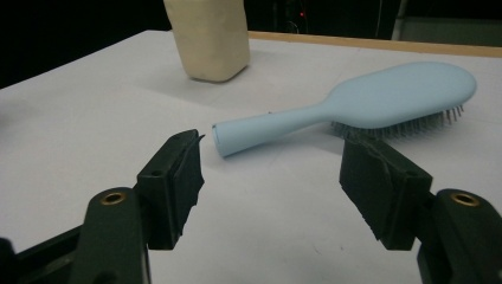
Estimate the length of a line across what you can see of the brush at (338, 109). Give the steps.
Actual size ~ 21.0 cm
Edge pixels: (213, 135), (475, 82)
Apparent size = sqrt((475 - 213)**2 + (135 - 82)**2) = 267 px
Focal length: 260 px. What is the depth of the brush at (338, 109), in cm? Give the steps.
Depth = focal length * actual size / apparent size = 260 * 21.0 / 267 = 20.4 cm
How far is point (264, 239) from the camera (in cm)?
16.8
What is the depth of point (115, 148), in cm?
26.6
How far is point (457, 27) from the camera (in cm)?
117.8
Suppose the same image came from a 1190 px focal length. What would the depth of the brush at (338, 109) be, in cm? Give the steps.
Depth = focal length * actual size / apparent size = 1190 * 21.0 / 267 = 93.6 cm
